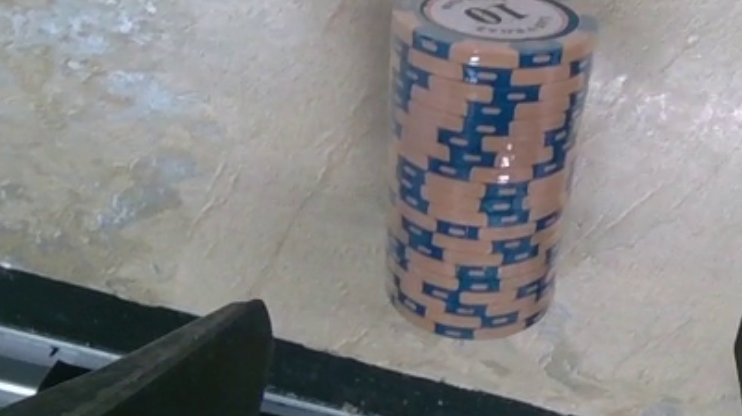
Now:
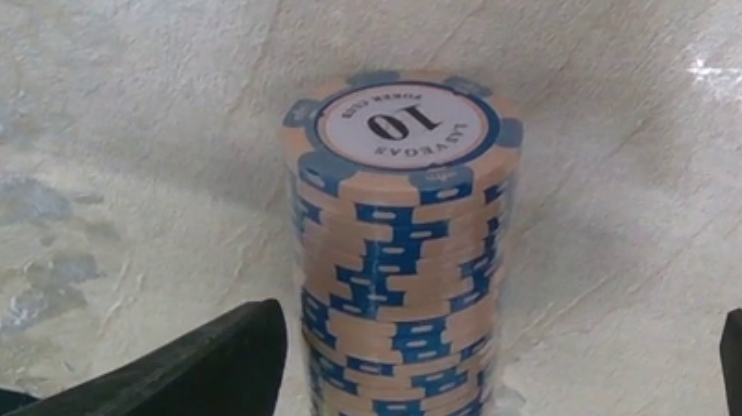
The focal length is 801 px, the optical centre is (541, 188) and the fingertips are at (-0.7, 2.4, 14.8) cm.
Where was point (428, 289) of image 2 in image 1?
[516, 152]
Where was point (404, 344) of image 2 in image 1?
[490, 207]
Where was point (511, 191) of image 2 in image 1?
[586, 77]
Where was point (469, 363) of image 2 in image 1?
[541, 236]
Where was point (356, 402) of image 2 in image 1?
[440, 268]
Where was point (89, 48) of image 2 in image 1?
out of view
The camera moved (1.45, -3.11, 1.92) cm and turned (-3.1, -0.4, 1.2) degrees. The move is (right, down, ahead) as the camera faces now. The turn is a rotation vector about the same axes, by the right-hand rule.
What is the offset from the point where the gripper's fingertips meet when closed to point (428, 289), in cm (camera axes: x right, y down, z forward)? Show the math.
Same point in image 1: (516, 152)
Lens distortion: small
Without the rotation = (516, 152) rotated by (3.1, 0.4, -1.2) degrees = (520, 109)
Parallax in y = 109 − 289 = -180 px
Pixels from centre = 109 − 188 = -79 px
Depth = (focal length × move down − pixels from centre × move ahead) / parallax = (801 × (-3.11) − (-79) × 1.92) / (-180) = (-2491.11 − (-151.68)) / (-180) = -2339.43 / (-180) = 13.0 cm
Right of the camera = (x − centre x) × depth / focal length = (428 − 541) × 13.0 / 801 = -1.8 cm
Down from the camera = (y − centre y) × depth / focal length = (289 − 188) × 13.0 / 801 = 1.6 cm
From the fingertips = (right, down, depth) − fingertips = (-1.8, 1.6, 13.0) − (-0.7, 2.4, 14.8) = (-1.1, -0.8, -1.8) cm
Between the fingers? no
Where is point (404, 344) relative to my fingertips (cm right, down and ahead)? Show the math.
Same point in image 1: (490, 207)
Lens distortion: small
Without the rotation = (490, 207) rotated by (3.1, 0.4, -1.2) degrees = (496, 165)
Parallax in y = 165 − 344 = -179 px
Pixels from centre = 165 − 188 = -23 px
Depth = (focal length × move down − pixels from centre × move ahead) / parallax = (801 × (-3.11) − (-23) × 1.92) / (-179) = (-2491.11 − (-44.16)) / (-179) = -2446.95 / (-179) = 13.7 cm
Right of the camera = (x − centre x) × depth / focal length = (404 − 541) × 13.7 / 801 = -2.3 cm
Down from the camera = (y − centre y) × depth / focal length = (344 − 188) × 13.7 / 801 = 2.7 cm
From the fingertips = (right, down, depth) − fingertips = (-2.3, 2.7, 13.7) − (-0.7, 2.4, 14.8) = (-1.6, 0.3, -1.1) cm
Between the fingers? yes
